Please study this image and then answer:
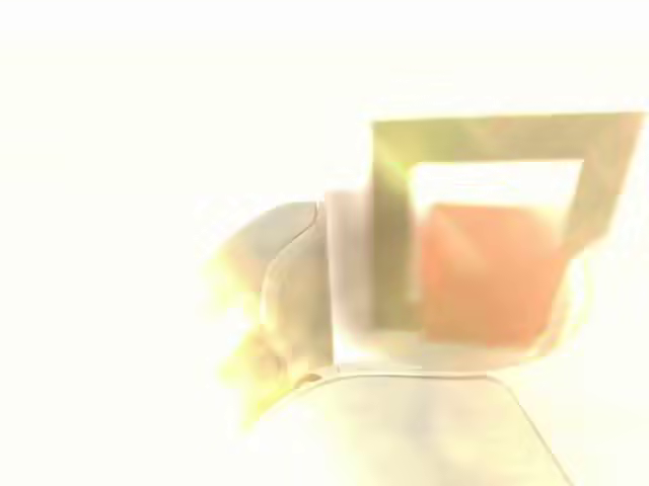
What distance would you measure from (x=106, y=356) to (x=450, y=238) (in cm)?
22.7

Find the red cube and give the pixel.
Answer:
(489, 272)

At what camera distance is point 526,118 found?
0.145 metres

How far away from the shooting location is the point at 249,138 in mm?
166

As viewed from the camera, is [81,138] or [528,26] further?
[81,138]

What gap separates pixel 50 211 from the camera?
20.3cm

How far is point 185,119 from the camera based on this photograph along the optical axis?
0.166 m

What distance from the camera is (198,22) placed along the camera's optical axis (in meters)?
0.146

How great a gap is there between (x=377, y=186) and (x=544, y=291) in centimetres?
8.7

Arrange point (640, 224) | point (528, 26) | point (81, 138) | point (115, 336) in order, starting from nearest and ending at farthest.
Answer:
point (528, 26)
point (640, 224)
point (81, 138)
point (115, 336)

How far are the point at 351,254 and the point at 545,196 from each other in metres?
0.084

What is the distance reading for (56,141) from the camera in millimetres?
182

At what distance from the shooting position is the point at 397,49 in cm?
14.0

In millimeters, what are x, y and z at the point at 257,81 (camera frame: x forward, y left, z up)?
(154, 25, 63)

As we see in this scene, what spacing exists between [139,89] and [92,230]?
3.26 inches

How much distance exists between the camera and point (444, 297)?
0.603 feet

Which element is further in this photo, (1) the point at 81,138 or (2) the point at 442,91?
(1) the point at 81,138

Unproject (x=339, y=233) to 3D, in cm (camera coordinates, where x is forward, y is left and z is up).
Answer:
(17.9, -0.8, 0.5)
